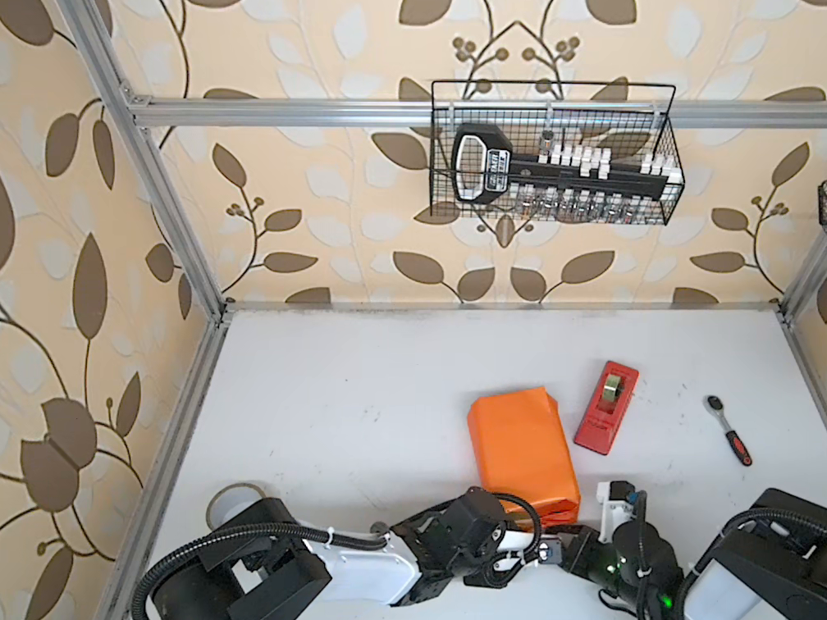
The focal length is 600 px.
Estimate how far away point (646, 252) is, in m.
1.162
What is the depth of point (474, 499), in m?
0.707
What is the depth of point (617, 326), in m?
1.212
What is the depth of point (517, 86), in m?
0.915
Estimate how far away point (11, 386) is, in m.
0.730
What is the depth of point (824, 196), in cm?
85.9
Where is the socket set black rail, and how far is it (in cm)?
(568, 180), 85.5 cm
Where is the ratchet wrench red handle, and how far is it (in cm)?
(714, 403), 106.0 cm
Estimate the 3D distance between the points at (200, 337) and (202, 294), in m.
0.093
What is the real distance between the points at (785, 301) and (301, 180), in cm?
97.7
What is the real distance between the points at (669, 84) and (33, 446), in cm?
99.8
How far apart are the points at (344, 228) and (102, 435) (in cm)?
52.6
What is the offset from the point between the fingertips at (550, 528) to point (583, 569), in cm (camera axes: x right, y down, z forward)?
3.3, 3.1, -9.4
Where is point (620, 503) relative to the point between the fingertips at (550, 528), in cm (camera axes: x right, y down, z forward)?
8.6, -5.7, -8.1
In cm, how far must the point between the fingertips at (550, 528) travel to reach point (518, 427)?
16.4
